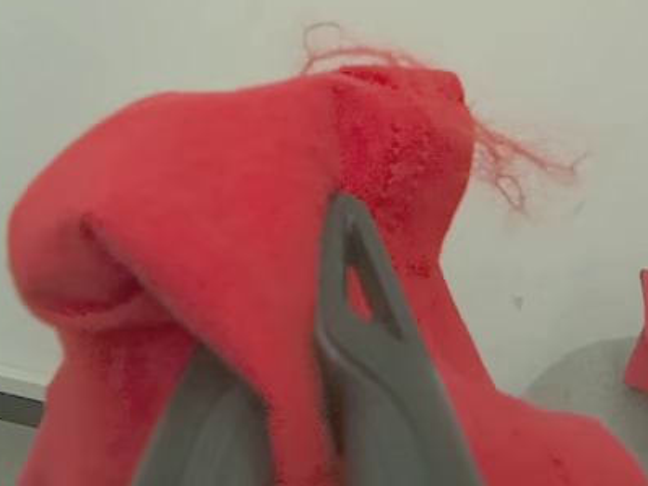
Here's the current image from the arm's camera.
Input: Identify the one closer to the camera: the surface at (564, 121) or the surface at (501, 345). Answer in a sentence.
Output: The surface at (564, 121) and the surface at (501, 345) differ in depth, and the closer of them is the surface at (564, 121).
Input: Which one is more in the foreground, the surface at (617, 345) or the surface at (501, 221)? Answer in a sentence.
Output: Of the surface at (617, 345) and the surface at (501, 221), nearest the camera position is the surface at (617, 345).
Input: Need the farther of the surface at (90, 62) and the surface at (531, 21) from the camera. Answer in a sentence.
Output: Of the surface at (90, 62) and the surface at (531, 21), the more distant from the viewpoint is the surface at (90, 62).
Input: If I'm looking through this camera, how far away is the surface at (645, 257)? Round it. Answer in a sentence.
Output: From the look of it, the surface at (645, 257) is 59 cm from the camera.
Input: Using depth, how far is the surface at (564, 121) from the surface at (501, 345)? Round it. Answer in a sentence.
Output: A string stretched from the surface at (564, 121) to the surface at (501, 345) would measure 20 cm.
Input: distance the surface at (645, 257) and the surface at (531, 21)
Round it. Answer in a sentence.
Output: The real-world distance between the surface at (645, 257) and the surface at (531, 21) is approximately 20 cm.
